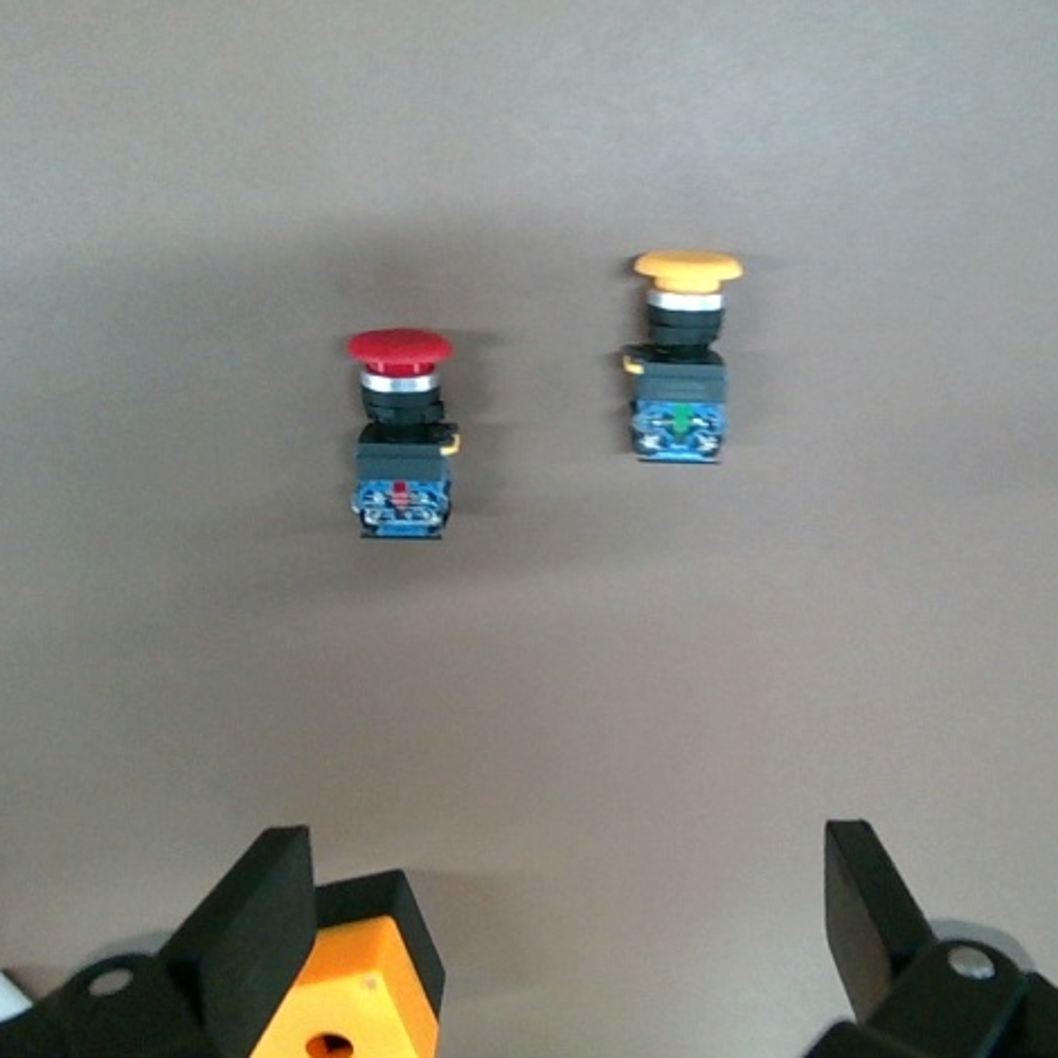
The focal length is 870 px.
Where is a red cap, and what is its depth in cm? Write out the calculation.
Location: (399, 354)
Edges: (350, 353), (451, 353)
Size in pixels = 451 - 350 = 101 px
Physical size ≈ 3.6 cm
Distance = focal length * physical size / size in pixels = 870 * 3.6 / 101 = 31.0 cm
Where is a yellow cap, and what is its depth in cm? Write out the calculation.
Location: (678, 271)
Edges: (638, 272), (741, 272)
Size in pixels = 741 - 638 = 103 px
Physical size ≈ 3.7 cm
Distance = focal length * physical size / size in pixels = 870 * 3.7 / 103 = 31.3 cm
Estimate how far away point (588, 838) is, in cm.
43.4
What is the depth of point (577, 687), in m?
0.403
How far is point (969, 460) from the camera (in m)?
0.374
